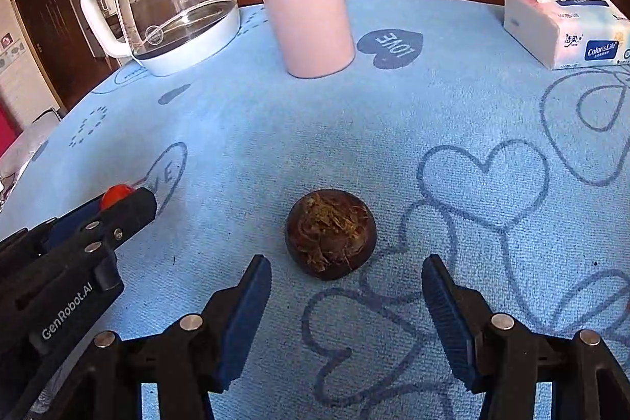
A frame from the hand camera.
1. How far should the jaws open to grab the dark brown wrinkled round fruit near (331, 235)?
Roughly 3.9cm
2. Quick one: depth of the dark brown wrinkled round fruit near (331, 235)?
Roughly 12.7cm
